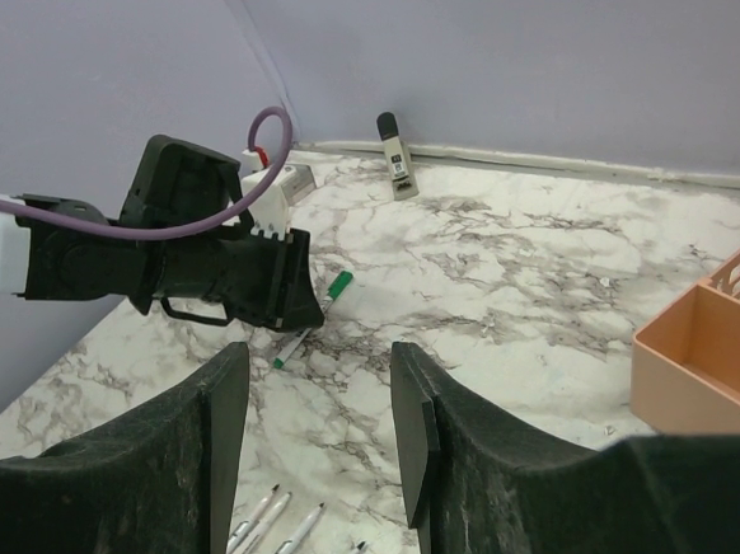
1. How far the fingers are from the silvery-white pen located at x=246, y=525?
approx. 33.2 centimetres
2. Give me the side offset to the orange desk organizer located at x=689, y=357, measured from the fingertips.
right: 26.9 centimetres
3. How much reach is still needed along the approach axis to get level with the orange desk organizer located at x=689, y=357?
approx. 11.2 centimetres
